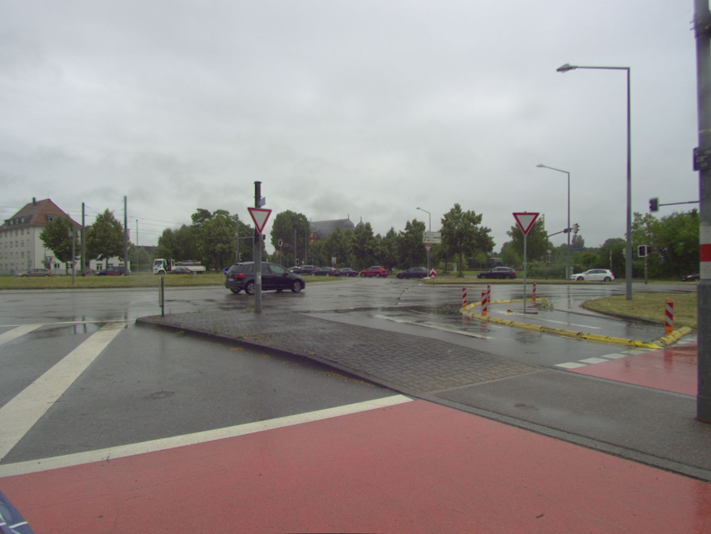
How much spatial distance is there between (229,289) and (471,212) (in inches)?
1915

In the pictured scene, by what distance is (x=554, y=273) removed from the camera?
63.3 meters

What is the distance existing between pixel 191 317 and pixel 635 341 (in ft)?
35.1

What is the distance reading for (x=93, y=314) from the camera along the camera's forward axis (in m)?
13.6

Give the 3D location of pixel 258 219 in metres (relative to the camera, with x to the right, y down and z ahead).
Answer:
(-2.76, -1.32, 12.45)

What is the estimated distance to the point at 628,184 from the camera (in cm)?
1900

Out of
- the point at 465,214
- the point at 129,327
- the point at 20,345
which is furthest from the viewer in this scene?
the point at 465,214

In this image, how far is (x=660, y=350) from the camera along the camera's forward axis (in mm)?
9894

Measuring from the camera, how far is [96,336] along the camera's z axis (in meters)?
9.41

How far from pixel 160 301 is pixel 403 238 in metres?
61.9

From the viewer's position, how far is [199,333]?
8712mm

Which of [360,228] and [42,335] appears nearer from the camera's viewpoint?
[42,335]

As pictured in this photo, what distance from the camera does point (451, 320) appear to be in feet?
51.5

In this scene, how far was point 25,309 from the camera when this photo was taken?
600 inches

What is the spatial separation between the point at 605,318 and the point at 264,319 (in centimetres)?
1002

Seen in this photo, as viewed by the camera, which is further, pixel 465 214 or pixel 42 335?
pixel 465 214

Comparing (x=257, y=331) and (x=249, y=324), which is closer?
(x=257, y=331)

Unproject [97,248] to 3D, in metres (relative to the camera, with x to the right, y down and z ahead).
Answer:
(-45.84, -3.17, 76.55)

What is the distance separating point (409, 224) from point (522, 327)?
200 feet

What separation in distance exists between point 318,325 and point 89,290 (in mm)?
19969

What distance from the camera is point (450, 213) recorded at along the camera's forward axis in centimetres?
6435

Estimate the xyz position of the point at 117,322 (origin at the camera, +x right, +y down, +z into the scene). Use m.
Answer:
(-6.49, 1.48, 11.78)

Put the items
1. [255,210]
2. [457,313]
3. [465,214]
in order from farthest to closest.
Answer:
[465,214], [457,313], [255,210]
